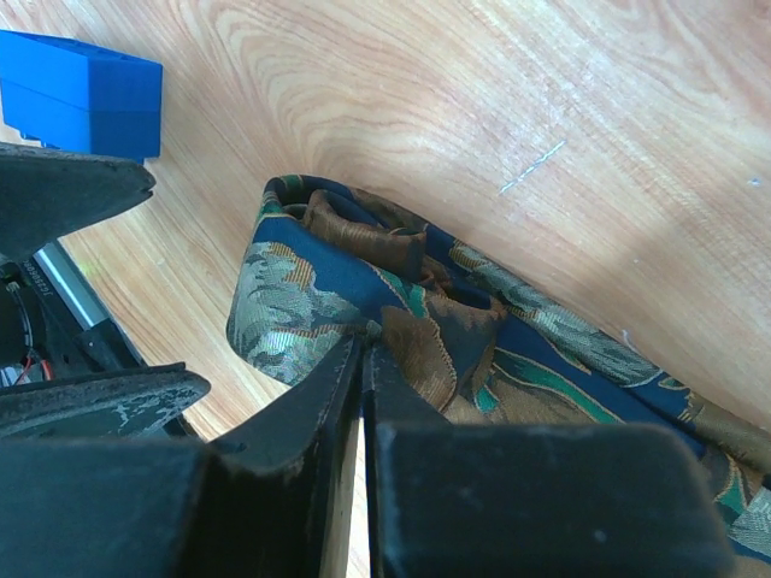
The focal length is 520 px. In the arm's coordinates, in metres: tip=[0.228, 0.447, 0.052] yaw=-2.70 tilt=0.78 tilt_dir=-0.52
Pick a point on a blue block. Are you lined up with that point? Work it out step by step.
Blue block: at (74, 129)
Spot straight below the gripper: (417, 315)
Error right in the picture ≈ -0.132 m
Error up in the picture ≈ 0.065 m
Picture right, in the arm's axes = (cos(yaw), sin(yaw)) = (cos(-2.70), sin(-2.70)) = (-0.904, -0.427)
Picture up, in the arm's axes = (-sin(yaw), cos(yaw)) = (0.427, -0.904)
Move = error right · picture right + error up · picture up = -0.132 · (-0.904, -0.427) + 0.065 · (0.427, -0.904) = (0.147, -0.002) m
New position = tip + move = (0.228, 0.447) + (0.147, -0.002) = (0.375, 0.445) m
Distance to move = √(0.147² + (-0.002)²) = 0.147 m
Lined up (within 0.02 m)? 0.147 ≥ 0.02, so no
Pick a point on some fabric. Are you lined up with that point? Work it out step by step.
Fabric: at (354, 270)
Spot straight below the gripper: (417, 315)
Error right in the picture ≈ 0.004 m
Error up in the picture ≈ 0.026 m
Picture right, in the arm's axes = (cos(yaw), sin(yaw)) = (cos(-2.70), sin(-2.70)) = (-0.904, -0.427)
Picture up, in the arm's axes = (-sin(yaw), cos(yaw)) = (0.427, -0.904)
Move = error right · picture right + error up · picture up = 0.004 · (-0.904, -0.427) + 0.026 · (0.427, -0.904) = (0.007, -0.025) m
New position = tip + move = (0.228, 0.447) + (0.007, -0.025) = (0.235, 0.422) m
Distance to move = √(0.007² + (-0.025)²) = 0.026 m
Lined up (within 0.02 m)? 0.026 ≥ 0.02, so no
